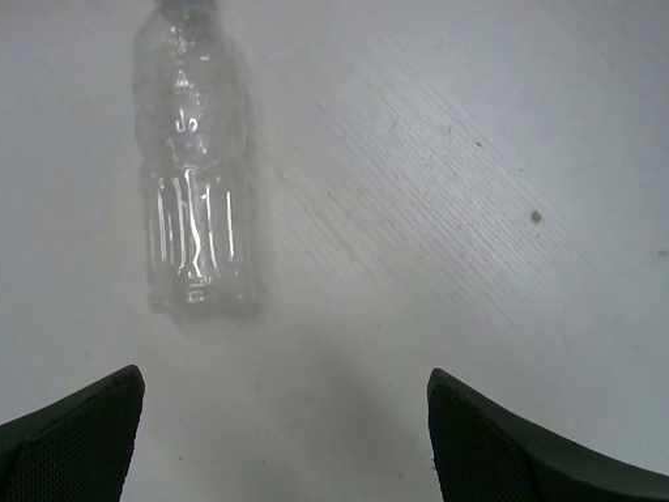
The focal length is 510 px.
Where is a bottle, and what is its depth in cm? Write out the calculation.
Position in the image: (190, 94)
Opposite edges: (143, 161), (246, 154)
Span in pixels = √((246 - 143)² + (161 - 154)²) = 103 px
Physical span ≈ 7.3 cm
Depth = focal length · physical span / span in pixels = 510 · 7.3 / 103 = 36.1 cm
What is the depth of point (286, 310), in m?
0.337
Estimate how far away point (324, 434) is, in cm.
33.8
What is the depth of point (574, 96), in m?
0.298
